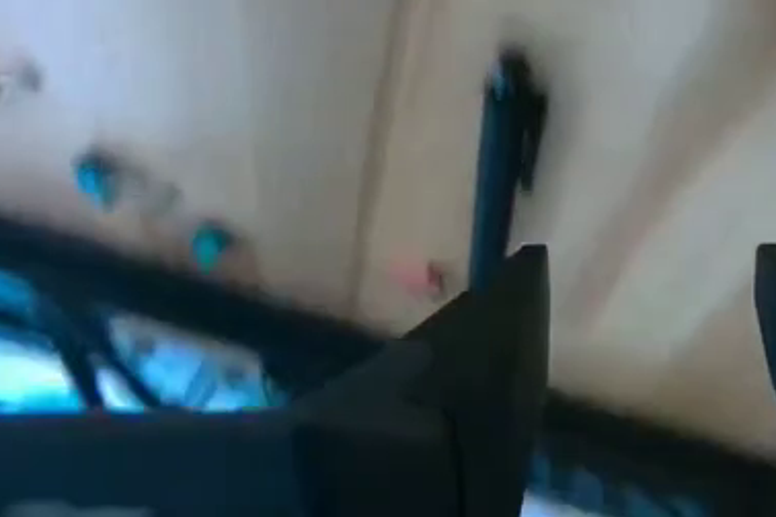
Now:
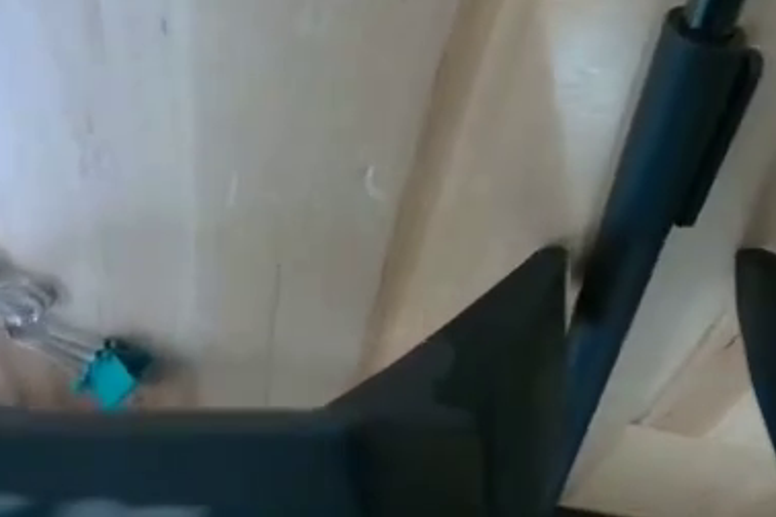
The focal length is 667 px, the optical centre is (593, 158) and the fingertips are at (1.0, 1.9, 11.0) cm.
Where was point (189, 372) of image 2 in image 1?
[251, 246]
